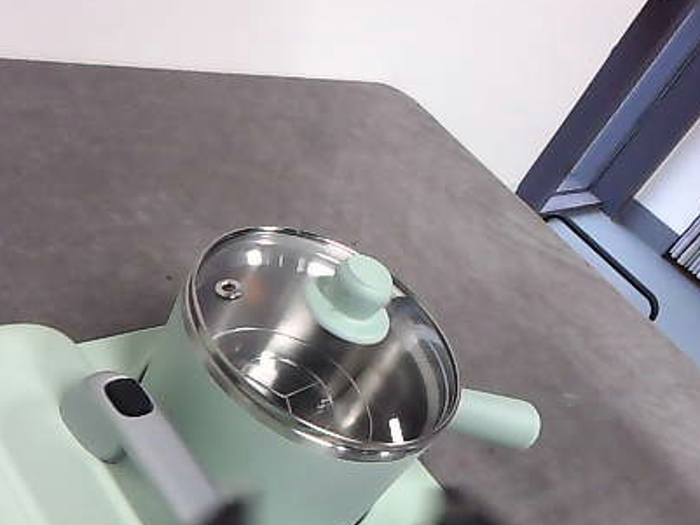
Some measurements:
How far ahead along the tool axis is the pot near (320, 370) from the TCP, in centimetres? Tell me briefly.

About 27.5 centimeters, forward only.

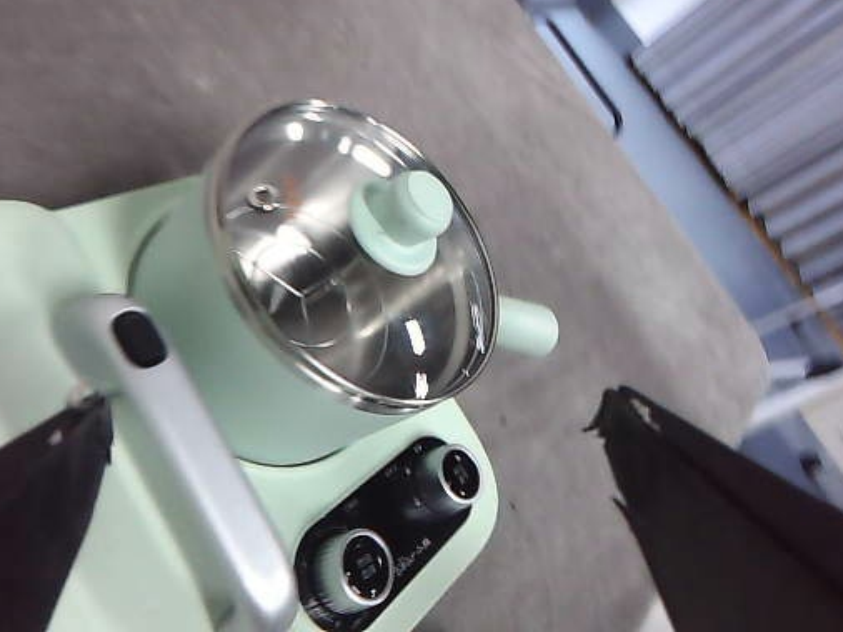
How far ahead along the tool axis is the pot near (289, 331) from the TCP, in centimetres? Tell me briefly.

About 17.2 centimeters, forward only.

